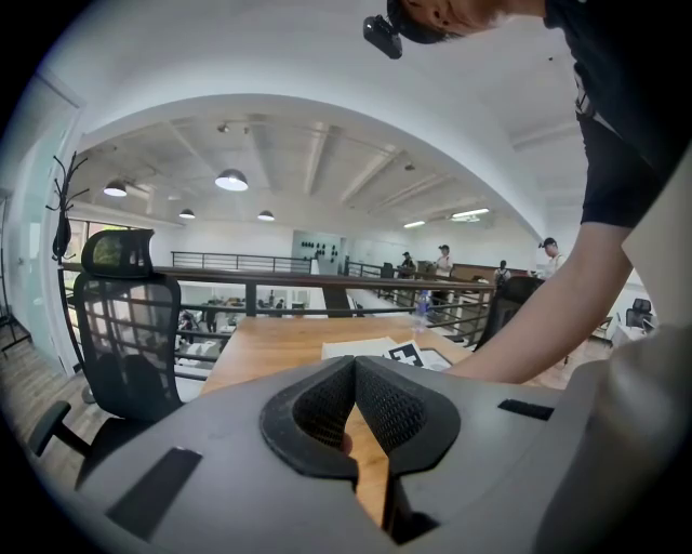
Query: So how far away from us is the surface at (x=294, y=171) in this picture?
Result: 443.3 centimeters
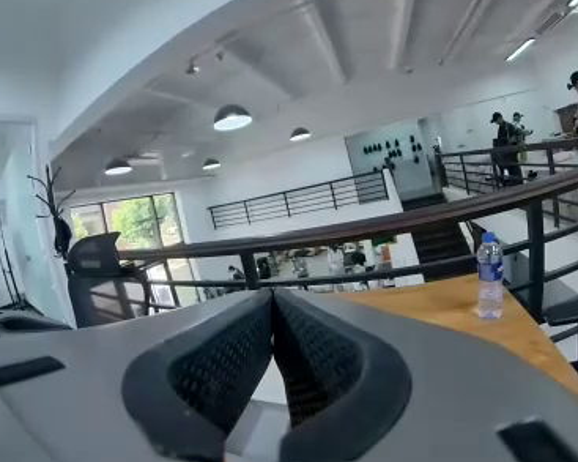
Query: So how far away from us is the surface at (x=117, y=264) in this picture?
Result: 81.1 centimeters
